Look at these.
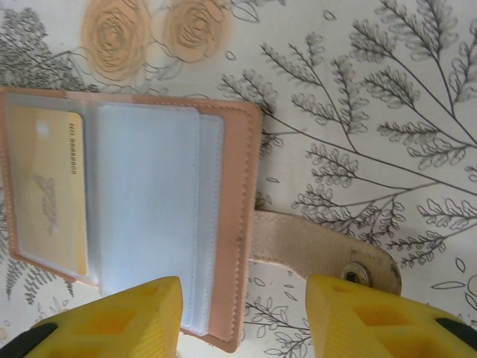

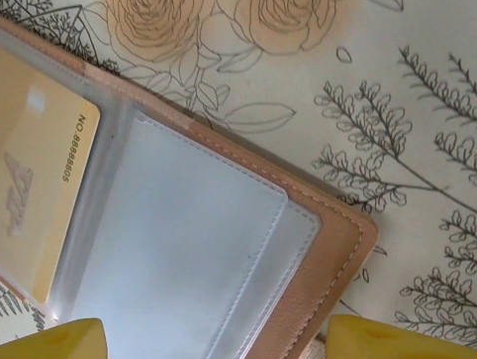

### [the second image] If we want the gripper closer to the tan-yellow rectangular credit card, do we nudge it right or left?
left

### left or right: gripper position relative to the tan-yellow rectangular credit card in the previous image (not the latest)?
right

